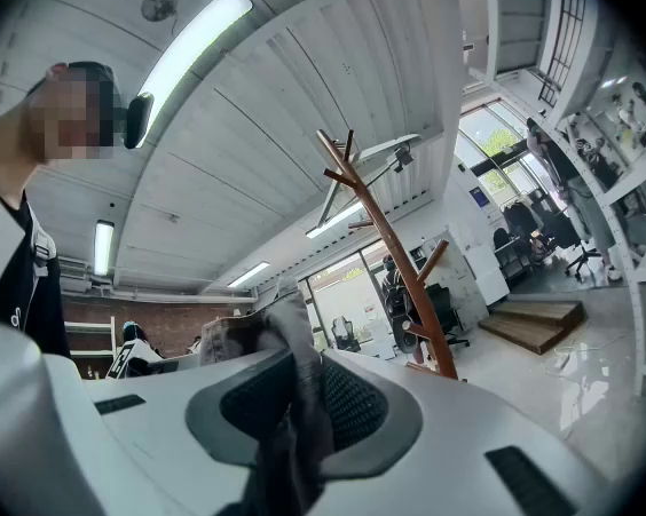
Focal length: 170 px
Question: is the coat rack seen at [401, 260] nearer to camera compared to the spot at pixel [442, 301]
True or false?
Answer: true

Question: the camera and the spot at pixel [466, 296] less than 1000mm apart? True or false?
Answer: false

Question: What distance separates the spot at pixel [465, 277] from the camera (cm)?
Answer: 280.5cm

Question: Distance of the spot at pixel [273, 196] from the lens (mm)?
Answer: 2365mm

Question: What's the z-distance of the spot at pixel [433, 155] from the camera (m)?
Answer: 2.544m

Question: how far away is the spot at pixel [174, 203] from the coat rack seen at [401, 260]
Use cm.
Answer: 252.5cm

